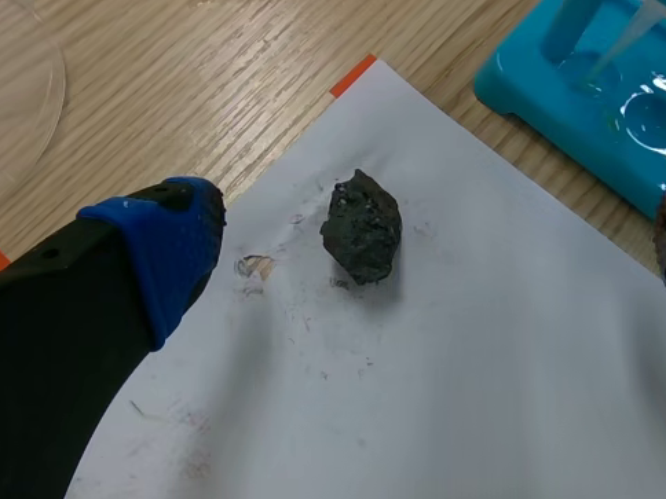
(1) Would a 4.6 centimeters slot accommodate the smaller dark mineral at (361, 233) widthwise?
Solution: Yes
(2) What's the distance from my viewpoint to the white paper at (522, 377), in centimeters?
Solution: 14.0 centimeters
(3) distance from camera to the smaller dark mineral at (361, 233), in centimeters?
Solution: 13.4 centimeters
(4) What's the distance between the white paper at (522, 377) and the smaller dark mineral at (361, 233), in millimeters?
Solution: 57 millimeters
